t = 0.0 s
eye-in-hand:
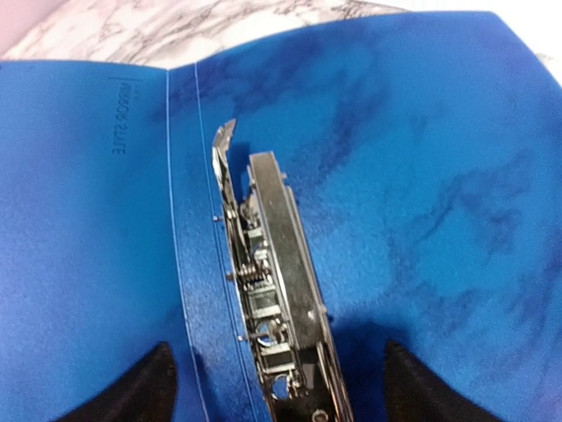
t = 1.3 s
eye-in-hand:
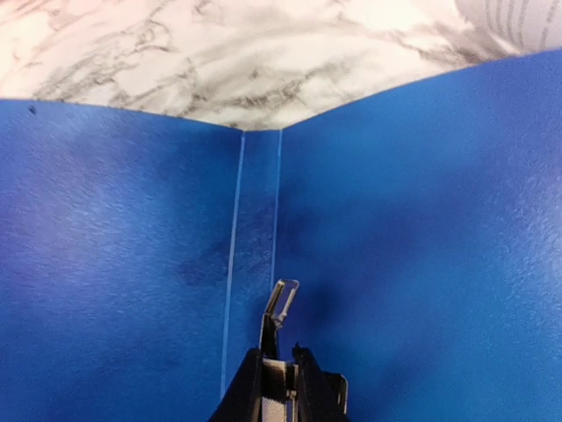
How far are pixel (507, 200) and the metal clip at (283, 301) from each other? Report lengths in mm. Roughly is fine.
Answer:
Roughly 143 mm in a straight line.
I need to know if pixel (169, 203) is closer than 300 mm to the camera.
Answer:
yep
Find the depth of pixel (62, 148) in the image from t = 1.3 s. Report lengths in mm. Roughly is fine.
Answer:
About 138 mm.
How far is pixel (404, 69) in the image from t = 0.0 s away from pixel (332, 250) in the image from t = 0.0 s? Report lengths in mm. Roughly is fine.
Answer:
Roughly 112 mm in a straight line.
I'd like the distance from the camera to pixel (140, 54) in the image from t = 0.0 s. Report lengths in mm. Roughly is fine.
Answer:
It's about 189 mm away.
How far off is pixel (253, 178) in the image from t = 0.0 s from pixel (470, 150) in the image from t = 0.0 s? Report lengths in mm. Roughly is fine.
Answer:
approx 106 mm
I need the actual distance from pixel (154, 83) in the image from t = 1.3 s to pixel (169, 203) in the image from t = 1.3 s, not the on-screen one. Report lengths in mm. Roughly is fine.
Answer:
About 76 mm, straight-line.
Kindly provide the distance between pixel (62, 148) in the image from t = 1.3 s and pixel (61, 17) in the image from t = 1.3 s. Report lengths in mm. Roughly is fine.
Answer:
roughly 152 mm
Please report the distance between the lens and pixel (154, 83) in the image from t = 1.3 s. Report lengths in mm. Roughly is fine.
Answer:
It's 154 mm away.
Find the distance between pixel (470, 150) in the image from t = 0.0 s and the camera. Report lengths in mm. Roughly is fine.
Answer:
Roughly 125 mm from the viewpoint.
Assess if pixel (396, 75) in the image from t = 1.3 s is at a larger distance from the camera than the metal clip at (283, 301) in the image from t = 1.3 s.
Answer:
yep
